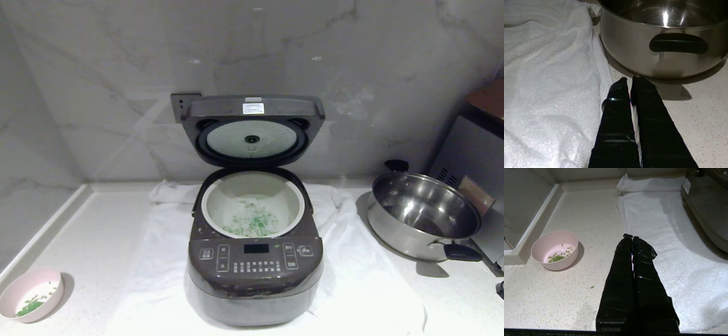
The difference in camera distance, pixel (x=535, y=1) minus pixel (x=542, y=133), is 25.1 cm.
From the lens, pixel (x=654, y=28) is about 39.2 cm away.
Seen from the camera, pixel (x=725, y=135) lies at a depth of 39.1 cm.
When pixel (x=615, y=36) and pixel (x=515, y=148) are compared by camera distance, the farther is pixel (x=615, y=36).
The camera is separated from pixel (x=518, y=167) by 34.2 cm.
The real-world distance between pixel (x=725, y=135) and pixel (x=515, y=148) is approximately 29.2 cm.
